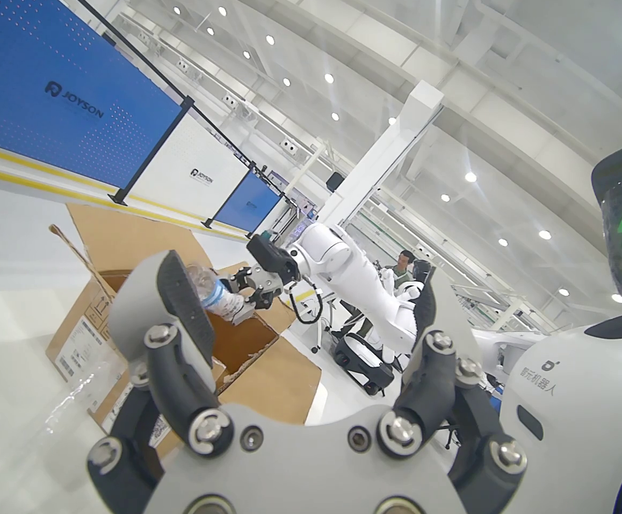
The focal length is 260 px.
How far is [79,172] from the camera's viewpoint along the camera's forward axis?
75.62 inches

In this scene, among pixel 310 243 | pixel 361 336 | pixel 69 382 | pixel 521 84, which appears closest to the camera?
pixel 69 382

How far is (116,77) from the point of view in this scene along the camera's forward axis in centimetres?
168.3

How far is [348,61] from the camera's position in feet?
25.430

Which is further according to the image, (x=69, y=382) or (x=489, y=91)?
(x=489, y=91)

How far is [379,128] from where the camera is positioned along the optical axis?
8083mm

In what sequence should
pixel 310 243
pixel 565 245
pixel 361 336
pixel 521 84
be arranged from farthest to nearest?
1. pixel 565 245
2. pixel 521 84
3. pixel 361 336
4. pixel 310 243

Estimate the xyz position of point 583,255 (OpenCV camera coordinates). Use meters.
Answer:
(7.838, -0.051, 6.933)

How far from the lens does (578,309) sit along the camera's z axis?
7.554 metres

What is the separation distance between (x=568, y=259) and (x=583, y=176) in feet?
9.194

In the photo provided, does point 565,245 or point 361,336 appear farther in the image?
point 565,245

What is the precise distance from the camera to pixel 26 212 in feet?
4.487

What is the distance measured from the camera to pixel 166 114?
2.152 metres

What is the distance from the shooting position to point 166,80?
1.996 meters

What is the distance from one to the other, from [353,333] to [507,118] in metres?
6.908

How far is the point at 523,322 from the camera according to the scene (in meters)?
7.638

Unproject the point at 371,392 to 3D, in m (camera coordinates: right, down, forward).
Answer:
(0.682, 1.513, 2.839)

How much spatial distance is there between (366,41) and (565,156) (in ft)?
19.335

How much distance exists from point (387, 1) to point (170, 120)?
7835 millimetres

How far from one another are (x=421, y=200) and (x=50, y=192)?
931.1 cm

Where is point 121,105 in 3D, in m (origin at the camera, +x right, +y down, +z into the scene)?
(-1.433, -1.140, 1.827)

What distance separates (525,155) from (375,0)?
18.801 feet
